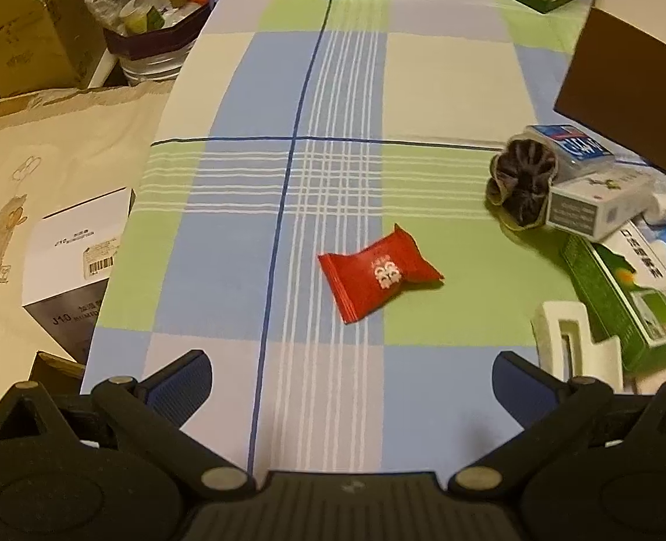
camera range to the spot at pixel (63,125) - 0.78m
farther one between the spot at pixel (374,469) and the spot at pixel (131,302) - The spot at pixel (131,302)
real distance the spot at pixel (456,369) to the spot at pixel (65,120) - 0.94m
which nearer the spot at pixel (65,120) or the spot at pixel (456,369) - The spot at pixel (456,369)
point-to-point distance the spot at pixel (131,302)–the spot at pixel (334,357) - 0.14m
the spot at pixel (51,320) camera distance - 0.38m
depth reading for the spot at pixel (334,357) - 0.25m
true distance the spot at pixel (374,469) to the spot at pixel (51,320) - 0.36m
